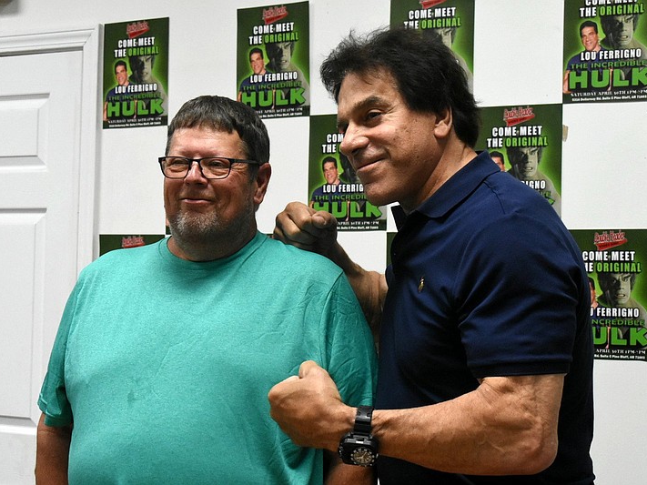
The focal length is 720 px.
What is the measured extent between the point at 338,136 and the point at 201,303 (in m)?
0.94

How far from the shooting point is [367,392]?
1283mm

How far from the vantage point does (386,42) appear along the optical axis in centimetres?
119

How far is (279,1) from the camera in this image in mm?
2208

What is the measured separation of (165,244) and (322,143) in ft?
2.64

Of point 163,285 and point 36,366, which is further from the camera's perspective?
point 36,366

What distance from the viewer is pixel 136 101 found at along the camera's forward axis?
7.75 ft

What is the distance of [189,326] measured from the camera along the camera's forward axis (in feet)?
4.38

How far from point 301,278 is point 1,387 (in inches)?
62.3

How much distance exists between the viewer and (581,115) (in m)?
1.93

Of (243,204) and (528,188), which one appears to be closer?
(528,188)

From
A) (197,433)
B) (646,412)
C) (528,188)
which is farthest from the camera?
(646,412)

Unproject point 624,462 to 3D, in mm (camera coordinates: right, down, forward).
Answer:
(791, 578, 1869)

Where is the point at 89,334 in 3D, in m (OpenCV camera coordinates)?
(-0.45, 0.18, 1.39)

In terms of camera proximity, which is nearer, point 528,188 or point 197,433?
point 528,188

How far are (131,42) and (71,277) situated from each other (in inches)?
31.8

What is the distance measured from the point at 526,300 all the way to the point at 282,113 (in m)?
1.41

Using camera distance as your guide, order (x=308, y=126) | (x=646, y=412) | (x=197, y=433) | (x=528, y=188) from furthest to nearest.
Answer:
(x=308, y=126), (x=646, y=412), (x=197, y=433), (x=528, y=188)

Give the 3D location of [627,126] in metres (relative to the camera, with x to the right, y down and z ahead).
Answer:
(0.81, -0.31, 1.89)

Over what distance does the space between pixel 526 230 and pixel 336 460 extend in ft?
1.96

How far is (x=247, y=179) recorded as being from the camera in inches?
56.0

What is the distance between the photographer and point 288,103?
7.23ft

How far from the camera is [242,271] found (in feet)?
4.58
